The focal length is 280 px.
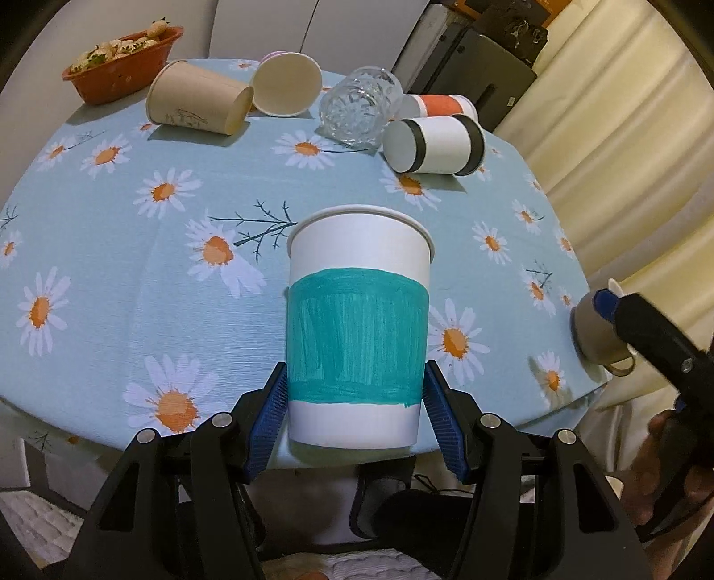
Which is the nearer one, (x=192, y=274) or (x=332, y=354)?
(x=332, y=354)

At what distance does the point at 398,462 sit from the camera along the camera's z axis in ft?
1.543

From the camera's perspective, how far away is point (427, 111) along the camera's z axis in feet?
0.856

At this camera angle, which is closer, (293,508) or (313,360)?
(313,360)

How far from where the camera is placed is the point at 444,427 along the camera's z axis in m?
0.085

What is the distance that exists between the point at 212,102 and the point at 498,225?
0.319 meters

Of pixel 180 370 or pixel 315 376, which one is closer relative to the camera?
pixel 315 376

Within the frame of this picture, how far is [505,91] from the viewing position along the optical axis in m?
0.789

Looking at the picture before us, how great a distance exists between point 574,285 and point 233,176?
44.0 centimetres

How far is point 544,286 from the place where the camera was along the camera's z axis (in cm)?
27.2

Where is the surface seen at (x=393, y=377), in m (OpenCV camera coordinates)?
(0.012, 0.028, 0.094)

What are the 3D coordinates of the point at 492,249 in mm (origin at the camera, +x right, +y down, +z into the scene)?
(138, -50, 257)

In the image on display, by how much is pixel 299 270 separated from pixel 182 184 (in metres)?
0.145

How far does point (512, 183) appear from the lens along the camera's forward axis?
36.4 centimetres

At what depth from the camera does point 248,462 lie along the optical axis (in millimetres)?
64

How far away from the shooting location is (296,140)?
227 millimetres

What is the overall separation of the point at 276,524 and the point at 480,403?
497 millimetres
